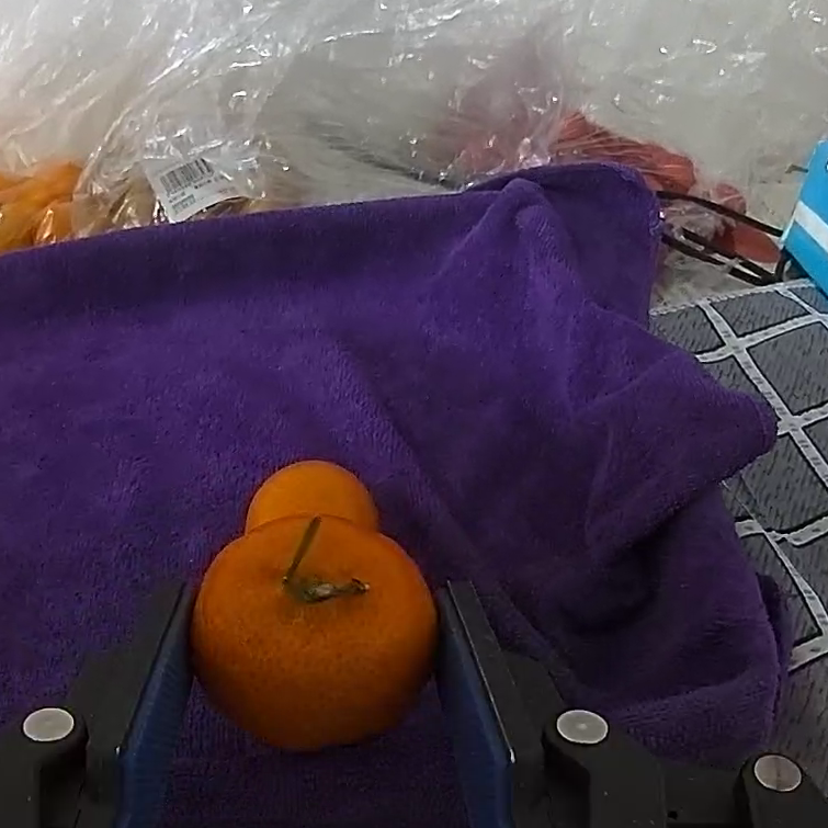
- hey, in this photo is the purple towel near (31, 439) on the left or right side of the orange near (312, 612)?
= left
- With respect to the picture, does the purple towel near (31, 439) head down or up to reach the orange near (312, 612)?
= down
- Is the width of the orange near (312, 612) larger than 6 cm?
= no
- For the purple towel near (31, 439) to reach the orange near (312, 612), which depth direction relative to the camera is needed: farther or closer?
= closer
